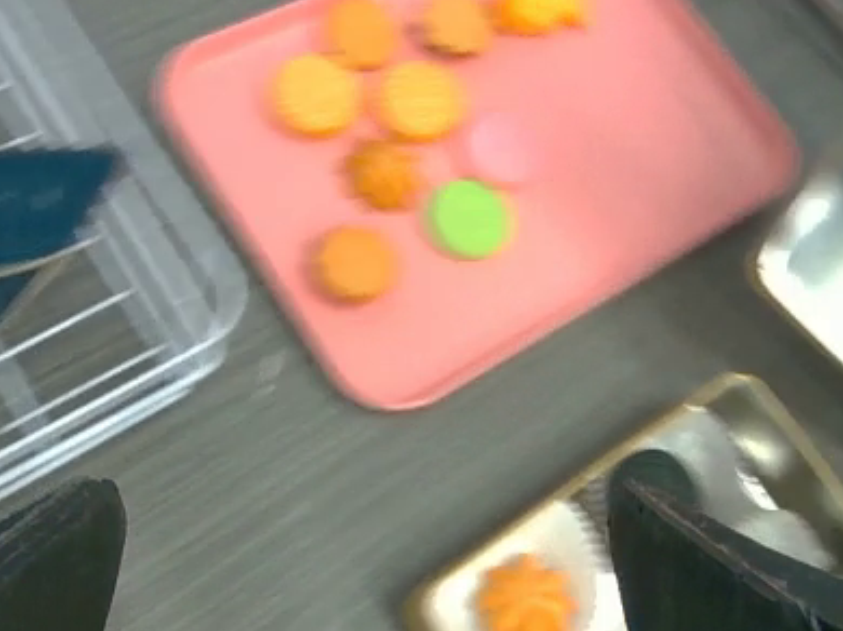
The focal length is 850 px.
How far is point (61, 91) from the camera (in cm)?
42.0
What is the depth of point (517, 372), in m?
0.422
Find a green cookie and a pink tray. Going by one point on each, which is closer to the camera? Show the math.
Green cookie: at (470, 215), depth ≈ 43.2 cm
Pink tray: at (662, 145), depth ≈ 47.9 cm
Depths: 43.2 < 47.9
Answer: green cookie
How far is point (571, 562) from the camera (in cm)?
38.2
